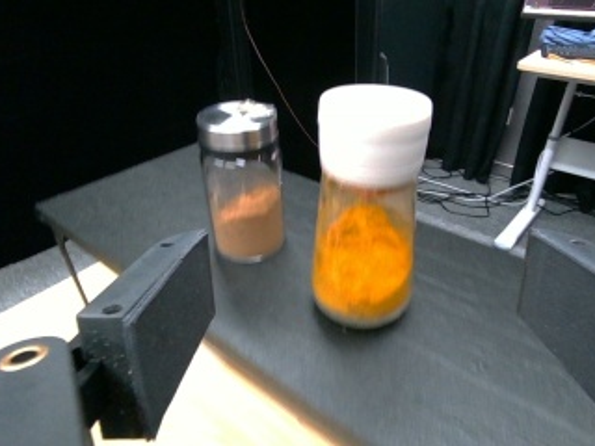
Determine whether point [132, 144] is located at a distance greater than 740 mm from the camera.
Yep.

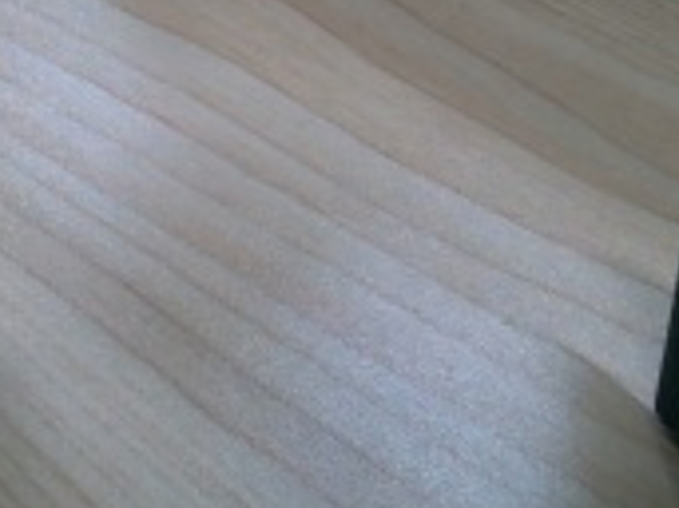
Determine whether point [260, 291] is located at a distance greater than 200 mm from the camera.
Nope.

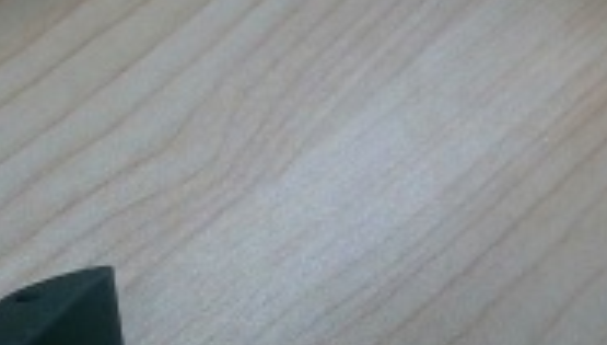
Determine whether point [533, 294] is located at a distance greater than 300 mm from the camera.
Nope.

